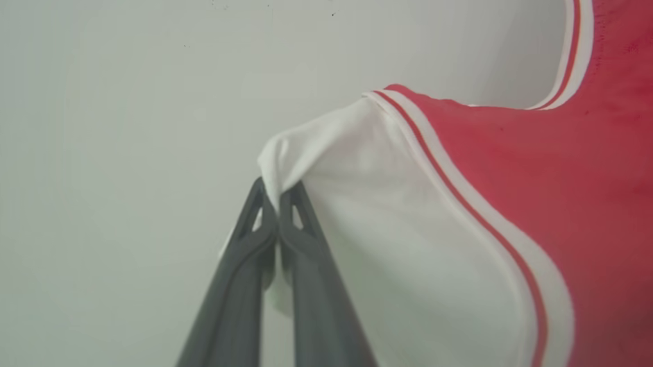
Prompt: What is the depth value of the spot at (85, 204), in mm? Leave out the unit.
Response: 307

Prompt: Say the depth of the spot at (202, 145). In mm, please. Leave out the unit.
Response: 329

Prompt: How far is it from the spot at (202, 145) over to the spot at (221, 189), in mm? Leave out the unit.
Response: 49

